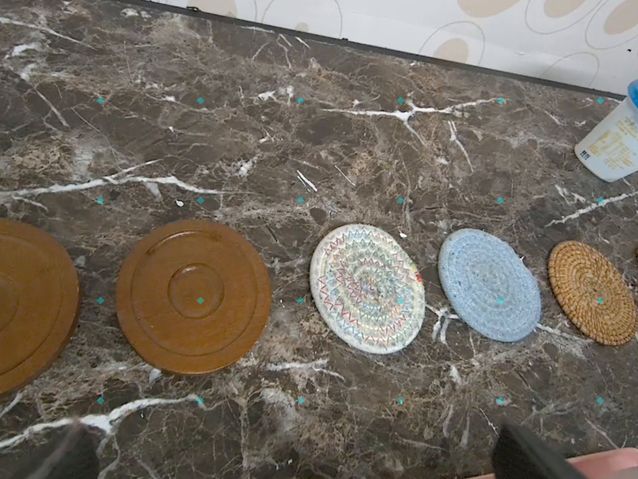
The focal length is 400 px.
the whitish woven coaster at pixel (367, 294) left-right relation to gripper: Right
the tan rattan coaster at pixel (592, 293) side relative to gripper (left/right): Right
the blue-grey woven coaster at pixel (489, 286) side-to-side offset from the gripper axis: Right by 18.3 cm
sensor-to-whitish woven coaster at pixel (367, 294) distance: 33.7 cm
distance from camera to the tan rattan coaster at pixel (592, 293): 41.9 cm
